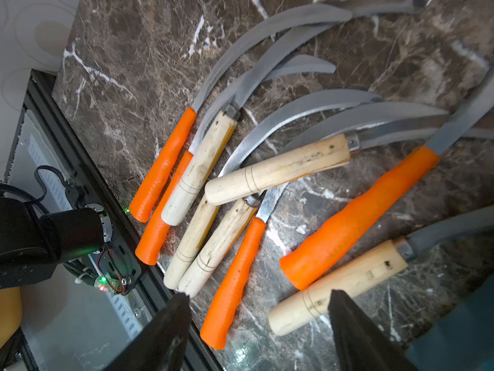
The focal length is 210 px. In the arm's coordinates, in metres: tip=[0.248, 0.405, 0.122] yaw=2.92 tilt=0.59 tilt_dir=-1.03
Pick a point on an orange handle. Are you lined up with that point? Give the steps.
Orange handle: at (323, 249)
Spot straight below the gripper: (307, 241)
Gap right in the picture ≈ 0.014 m
Gap up in the picture ≈ -0.003 m
Picture right, in the arm's axes = (cos(yaw), sin(yaw)) = (cos(2.92), sin(2.92)) = (-0.976, 0.220)
Picture up, in the arm's axes = (-sin(yaw), cos(yaw)) = (-0.220, -0.976)
Move = gap right × picture right + gap up × picture up = 0.014 × (-0.976, 0.220) + (-0.003) × (-0.220, -0.976) = (-0.013, 0.006) m
Target = tip + move = (0.248, 0.405) + (-0.013, 0.006) = (0.235, 0.411) m
Distance to move = √((-0.013)² + 0.006²) = 0.014 m
Lined up (within 0.02 m)? 0.014 < 0.02, so yes
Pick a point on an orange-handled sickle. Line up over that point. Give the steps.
Orange-handled sickle: at (142, 205)
Spot straight below the gripper: (307, 241)
Gap right in the picture ≈ -0.200 m
Gap up in the picture ≈ 0.019 m
Picture right, in the arm's axes = (cos(yaw), sin(yaw)) = (cos(2.92), sin(2.92)) = (-0.976, 0.220)
Picture up, in the arm's axes = (-sin(yaw), cos(yaw)) = (-0.220, -0.976)
Move = gap right × picture right + gap up × picture up = -0.200 × (-0.976, 0.220) + 0.019 × (-0.220, -0.976) = (0.191, -0.063) m
Target = tip + move = (0.248, 0.405) + (0.191, -0.063) = (0.439, 0.342) m
Distance to move = √(0.191² + (-0.063)²) = 0.201 m
Lined up already (within 0.02 m)? 0.201 ≥ 0.02, so no
